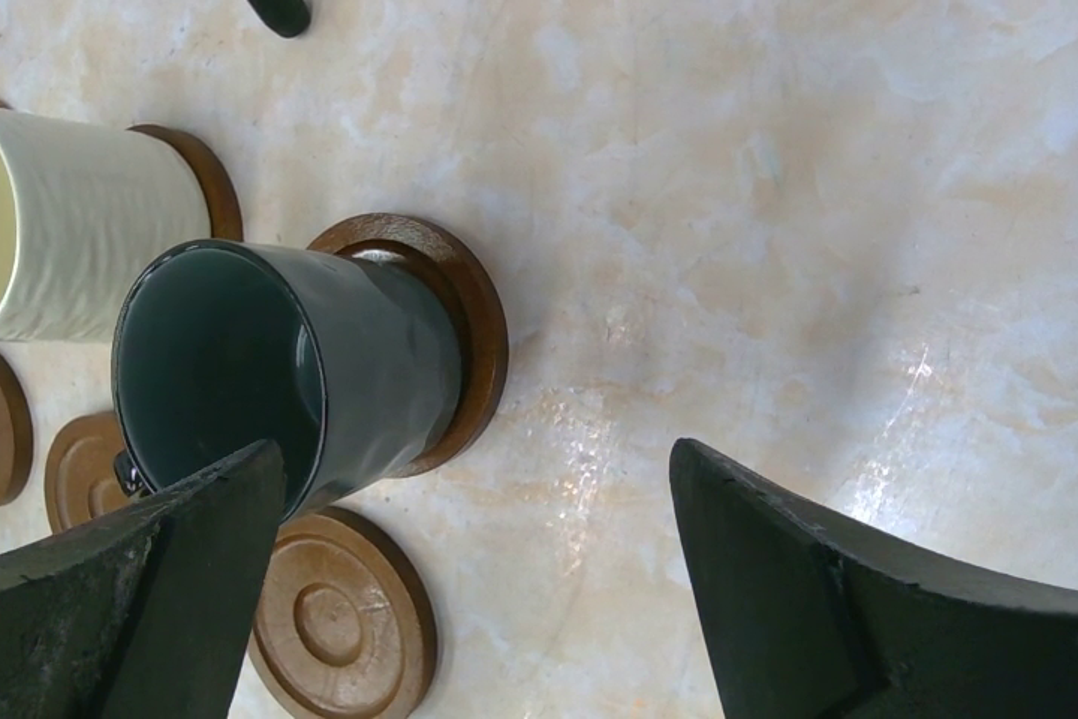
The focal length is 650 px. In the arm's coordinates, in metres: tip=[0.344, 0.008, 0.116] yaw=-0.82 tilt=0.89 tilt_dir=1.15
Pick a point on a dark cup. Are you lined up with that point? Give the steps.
Dark cup: at (288, 345)
Spot straight below the gripper: (597, 402)
Error right in the image ≈ -0.120 m
Error up in the image ≈ 0.019 m
Image right, in the arm's axes = (cos(yaw), sin(yaw)) = (cos(-0.82), sin(-0.82)) = (0.682, -0.731)
Image up, in the arm's axes = (-sin(yaw), cos(yaw)) = (0.731, 0.682)
Move = error right · image right + error up · image up = -0.120 · (0.682, -0.731) + 0.019 · (0.731, 0.682) = (-0.068, 0.101) m
New position = tip + move = (0.344, 0.008) + (-0.068, 0.101) = (0.276, 0.109) m
Distance to move = √((-0.068)² + 0.101²) = 0.122 m
Lined up (within 0.02 m)? 0.122 ≥ 0.02, so no
